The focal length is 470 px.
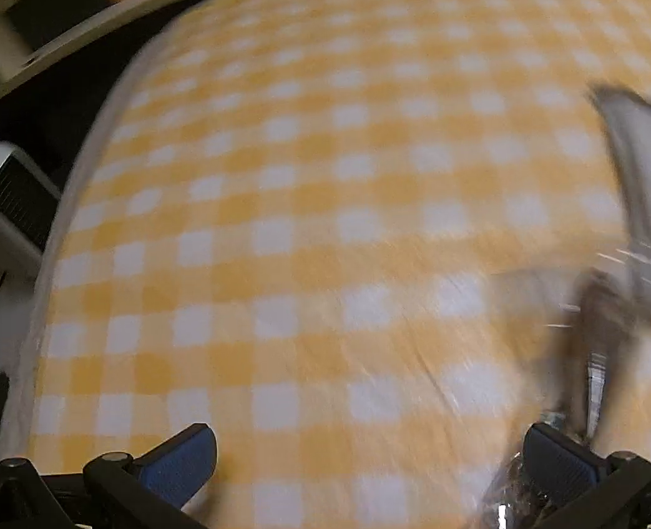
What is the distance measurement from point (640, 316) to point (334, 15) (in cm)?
32.0

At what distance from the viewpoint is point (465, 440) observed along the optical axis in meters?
0.167

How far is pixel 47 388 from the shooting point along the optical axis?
235mm

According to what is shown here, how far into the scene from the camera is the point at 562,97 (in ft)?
0.824

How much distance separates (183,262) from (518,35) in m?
0.276

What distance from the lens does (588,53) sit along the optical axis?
26.9 cm

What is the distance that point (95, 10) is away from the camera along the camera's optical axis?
1.731 feet

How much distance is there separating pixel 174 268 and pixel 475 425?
0.562ft

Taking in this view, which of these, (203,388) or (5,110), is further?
(5,110)

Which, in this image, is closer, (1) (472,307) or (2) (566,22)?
(1) (472,307)

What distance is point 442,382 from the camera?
0.183 meters

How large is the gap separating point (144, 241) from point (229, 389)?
0.111 metres

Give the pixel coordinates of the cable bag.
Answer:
(590,358)

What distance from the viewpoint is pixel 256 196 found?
0.256 metres

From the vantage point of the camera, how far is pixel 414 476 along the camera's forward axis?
16.4 centimetres

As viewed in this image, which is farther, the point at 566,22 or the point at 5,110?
the point at 5,110

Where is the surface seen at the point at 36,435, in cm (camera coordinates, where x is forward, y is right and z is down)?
(22.0, -17.2, 9.2)

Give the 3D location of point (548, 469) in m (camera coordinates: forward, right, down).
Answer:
(0.107, 0.060, 0.055)
